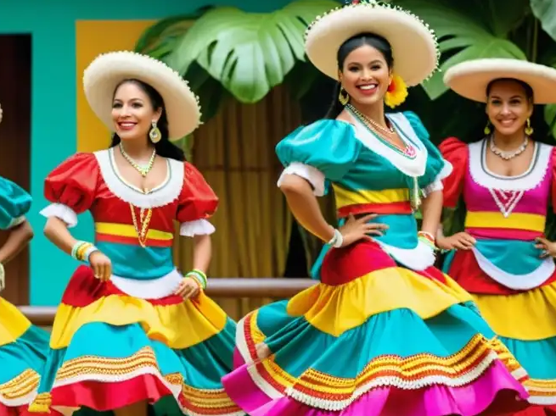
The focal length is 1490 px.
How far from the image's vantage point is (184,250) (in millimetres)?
11379

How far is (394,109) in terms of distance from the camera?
9315 mm

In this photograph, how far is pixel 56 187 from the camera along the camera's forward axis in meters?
5.50

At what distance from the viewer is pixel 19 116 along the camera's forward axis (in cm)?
1237

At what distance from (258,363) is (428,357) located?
695 mm

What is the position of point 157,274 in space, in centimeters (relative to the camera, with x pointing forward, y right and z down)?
(550, -45, 25)

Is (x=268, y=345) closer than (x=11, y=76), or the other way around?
(x=268, y=345)

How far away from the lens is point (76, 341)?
5258mm

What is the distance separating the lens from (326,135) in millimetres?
5198

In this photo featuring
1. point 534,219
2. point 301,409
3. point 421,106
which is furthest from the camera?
point 421,106

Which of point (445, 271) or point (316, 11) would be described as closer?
point (445, 271)

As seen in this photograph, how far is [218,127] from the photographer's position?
1134 cm

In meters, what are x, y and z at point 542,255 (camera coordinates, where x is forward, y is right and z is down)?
(6.28, 1.11, 0.20)

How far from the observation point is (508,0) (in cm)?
965

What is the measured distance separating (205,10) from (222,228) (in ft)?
5.47

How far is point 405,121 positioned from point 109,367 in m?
1.43

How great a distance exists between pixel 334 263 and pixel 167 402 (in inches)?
34.1

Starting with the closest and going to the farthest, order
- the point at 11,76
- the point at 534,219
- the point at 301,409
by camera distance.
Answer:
the point at 301,409 < the point at 534,219 < the point at 11,76

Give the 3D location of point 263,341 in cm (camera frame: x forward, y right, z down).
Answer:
(532, -5, 48)

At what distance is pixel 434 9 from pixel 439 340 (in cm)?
497

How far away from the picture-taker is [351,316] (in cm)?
507

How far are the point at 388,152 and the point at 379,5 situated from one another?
1.91 ft

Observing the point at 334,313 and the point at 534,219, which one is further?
the point at 534,219
